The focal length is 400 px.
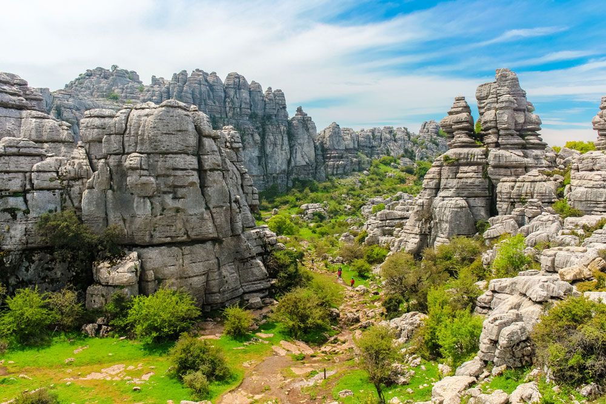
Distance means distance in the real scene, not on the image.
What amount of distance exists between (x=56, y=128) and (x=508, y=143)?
45588 mm

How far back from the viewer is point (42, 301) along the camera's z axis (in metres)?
25.2

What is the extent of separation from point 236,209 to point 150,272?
858 centimetres

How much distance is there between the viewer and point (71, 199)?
3036 centimetres

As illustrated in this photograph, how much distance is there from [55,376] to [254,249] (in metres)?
18.1

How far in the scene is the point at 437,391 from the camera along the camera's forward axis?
15.9m

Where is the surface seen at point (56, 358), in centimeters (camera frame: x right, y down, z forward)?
(-1427, 906, 2300)

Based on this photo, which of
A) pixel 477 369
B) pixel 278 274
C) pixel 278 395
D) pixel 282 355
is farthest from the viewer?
pixel 278 274

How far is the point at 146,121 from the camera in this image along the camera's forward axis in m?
29.5

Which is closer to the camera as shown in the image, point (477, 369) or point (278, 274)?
point (477, 369)

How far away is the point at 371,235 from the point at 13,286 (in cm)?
3841

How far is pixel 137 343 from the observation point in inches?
998

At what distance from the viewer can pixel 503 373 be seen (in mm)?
15586

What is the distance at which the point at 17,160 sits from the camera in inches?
1148

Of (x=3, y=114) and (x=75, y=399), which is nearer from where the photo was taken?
(x=75, y=399)

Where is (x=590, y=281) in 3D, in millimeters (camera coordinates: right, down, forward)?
(13490, 3724, 18625)

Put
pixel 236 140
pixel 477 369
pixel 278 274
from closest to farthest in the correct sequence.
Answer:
pixel 477 369 < pixel 278 274 < pixel 236 140

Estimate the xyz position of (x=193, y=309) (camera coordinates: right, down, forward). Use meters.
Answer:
(-7.61, 7.46, 27.45)

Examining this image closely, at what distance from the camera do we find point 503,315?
56.4 feet

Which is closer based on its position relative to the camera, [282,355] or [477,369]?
[477,369]

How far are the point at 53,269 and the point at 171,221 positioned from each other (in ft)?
29.4

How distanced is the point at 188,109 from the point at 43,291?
1690 cm

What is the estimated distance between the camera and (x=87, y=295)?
91.0ft
